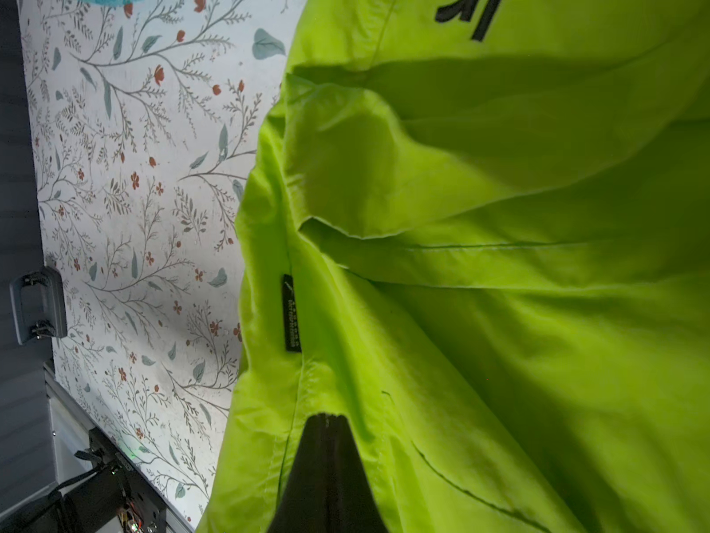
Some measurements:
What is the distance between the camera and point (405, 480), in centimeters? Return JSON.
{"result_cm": 17.0}
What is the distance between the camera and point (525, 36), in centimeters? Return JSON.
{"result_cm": 13.8}
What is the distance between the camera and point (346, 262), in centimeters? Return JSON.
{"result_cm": 14.1}
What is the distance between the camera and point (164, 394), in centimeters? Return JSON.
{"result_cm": 34.1}
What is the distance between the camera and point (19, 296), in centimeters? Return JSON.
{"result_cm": 40.7}
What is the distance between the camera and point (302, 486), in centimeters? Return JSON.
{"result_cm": 6.2}
